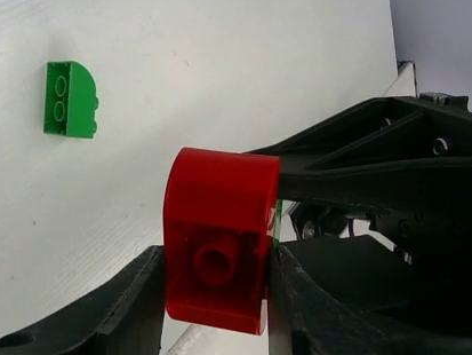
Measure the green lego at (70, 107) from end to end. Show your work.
Real size: about 4.6 cm
Endpoints: (69, 137), (73, 62)
Size in the image = sqrt((73 - 69)^2 + (137 - 62)^2) = 75 px
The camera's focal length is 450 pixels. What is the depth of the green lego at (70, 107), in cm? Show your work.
Distance = focal length * real size / size in the image = 450 * 4.6 / 75 = 27.6 cm
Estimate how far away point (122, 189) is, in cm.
35.7
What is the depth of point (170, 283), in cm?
14.2
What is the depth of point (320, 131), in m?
0.170
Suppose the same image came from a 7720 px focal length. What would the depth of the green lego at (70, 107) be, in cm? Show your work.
Distance = focal length * real size / size in the image = 7720 * 4.6 / 75 = 473.5 cm
